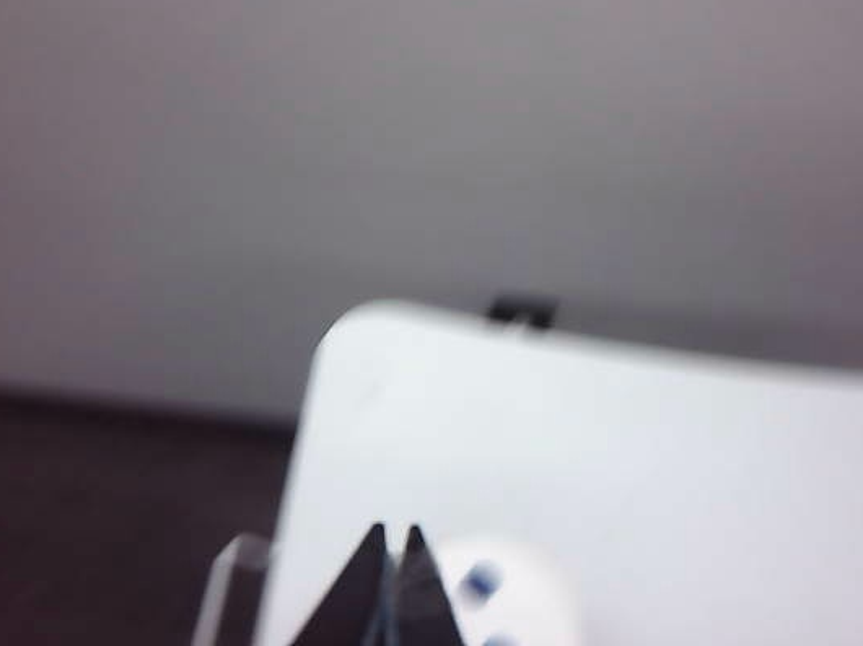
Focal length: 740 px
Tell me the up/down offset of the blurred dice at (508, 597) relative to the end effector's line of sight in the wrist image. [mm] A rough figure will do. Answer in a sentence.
It's 225 mm down.
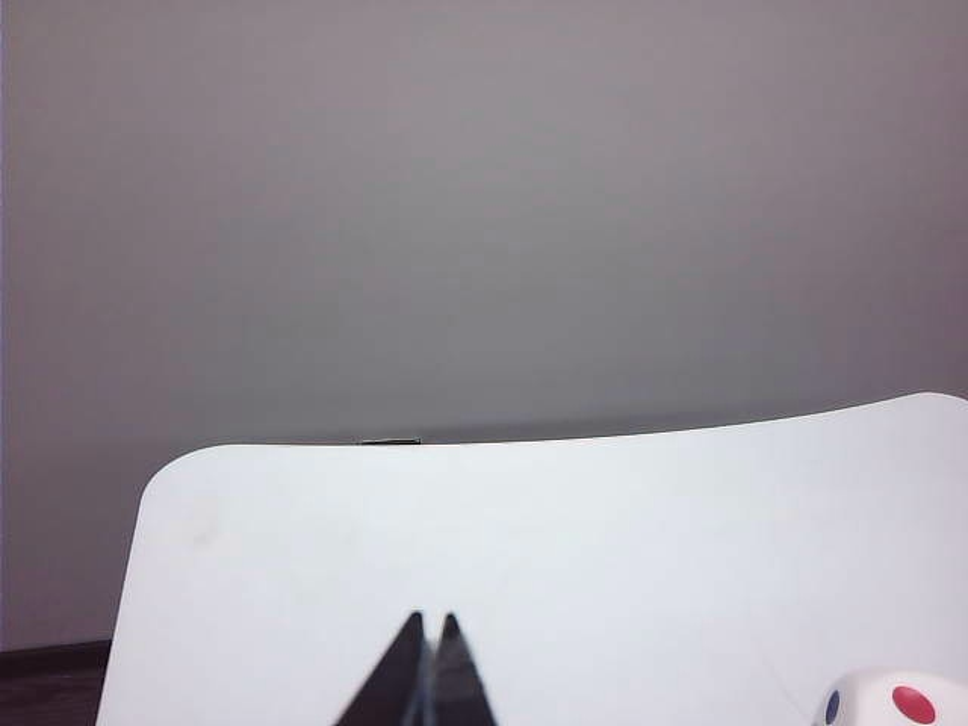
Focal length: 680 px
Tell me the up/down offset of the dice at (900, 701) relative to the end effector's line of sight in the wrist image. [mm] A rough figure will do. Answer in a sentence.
It's 173 mm down.
